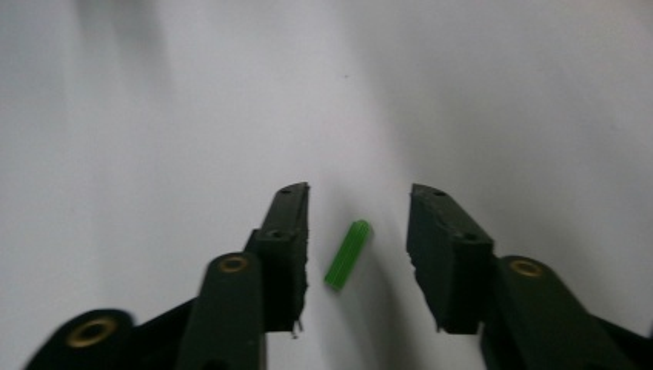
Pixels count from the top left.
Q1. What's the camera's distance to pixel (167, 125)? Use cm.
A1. 14.7 centimetres

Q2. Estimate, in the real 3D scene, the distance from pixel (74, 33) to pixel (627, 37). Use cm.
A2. 25.6 centimetres

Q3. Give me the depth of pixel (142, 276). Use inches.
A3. 5.0 inches

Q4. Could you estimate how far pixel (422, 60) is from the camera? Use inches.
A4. 5.7 inches

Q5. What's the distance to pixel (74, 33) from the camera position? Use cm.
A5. 16.9 centimetres

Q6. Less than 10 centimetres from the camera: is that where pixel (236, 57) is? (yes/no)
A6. no

